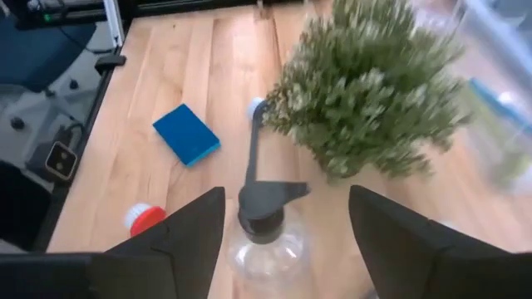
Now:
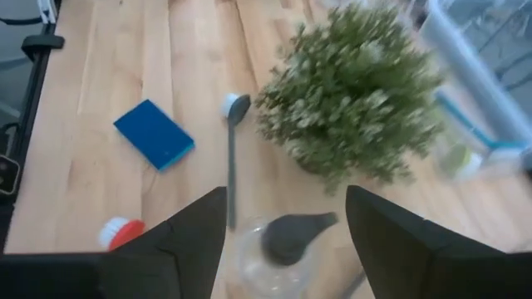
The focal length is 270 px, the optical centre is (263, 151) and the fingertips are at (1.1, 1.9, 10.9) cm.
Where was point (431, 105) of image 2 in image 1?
[443, 88]
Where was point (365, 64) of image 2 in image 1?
[361, 44]
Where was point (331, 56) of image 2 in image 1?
[330, 41]
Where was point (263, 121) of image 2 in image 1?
[271, 113]
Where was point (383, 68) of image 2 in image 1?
[383, 48]
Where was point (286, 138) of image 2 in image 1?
[290, 128]
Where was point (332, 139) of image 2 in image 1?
[332, 124]
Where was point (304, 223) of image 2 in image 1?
[273, 192]
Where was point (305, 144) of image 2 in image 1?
[304, 130]
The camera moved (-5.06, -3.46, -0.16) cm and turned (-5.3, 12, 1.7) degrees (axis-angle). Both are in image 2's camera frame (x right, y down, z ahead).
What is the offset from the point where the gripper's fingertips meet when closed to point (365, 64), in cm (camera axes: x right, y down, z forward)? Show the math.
Same point in image 1: (361, 44)
Lens distortion: small
Without the rotation = (361, 44) rotated by (5.3, -12, -1.7) degrees = (300, 18)
Parallax in x = 300 - 365 = -65 px
Pixels from centre = 300 - 263 = 37 px
Depth = (focal length * move right - pixels from centre * move ahead) / parallax = (270 * (-5.06) - 37 * (-0.16)) / (-65) = (-1366.2 - (-5.92)) / (-65) = -1360.28 / (-65) = 20.9 cm
Right of the camera = (x - centre x) * depth / focal length = (365 - 263) * 20.9 / 270 = 7.9 cm
Down from the camera = (y - centre y) * depth / focal length = (64 - 151) * 20.9 / 270 = -6.7 cm
From the fingertips = (right, down, depth) - fingertips = (7.9, -6.7, 20.9) - (1.1, 1.9, 10.9) = (6.8, -8.6, 10.0) cm
Between the fingers? no
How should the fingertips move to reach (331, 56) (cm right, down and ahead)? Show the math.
Same point in image 1: (330, 41)
Lens distortion: small
Without the rotation = (330, 41) rotated by (5.3, -12, -1.7) degrees = (270, 13)
Parallax in x = 270 - 331 = -61 px
Pixels from centre = 270 - 263 = 7 px
Depth = (focal length * move right - pixels from centre * move ahead) / parallax = (270 * (-5.06) - 7 * (-0.16)) / (-61) = (-1366.2 - (-1.12)) / (-61) = -1365.08 / (-61) = 22.4 cm
Right of the camera = (x - centre x) * depth / focal length = (331 - 263) * 22.4 / 270 = 5.6 cm
Down from the camera = (y - centre y) * depth / focal length = (56 - 151) * 22.4 / 270 = -7.9 cm
From the fingertips = (right, down, depth) - fingertips = (5.6, -7.9, 22.4) - (1.1, 1.9, 10.9) = (4.5, -9.8, 11.5) cm
Between the fingers? no
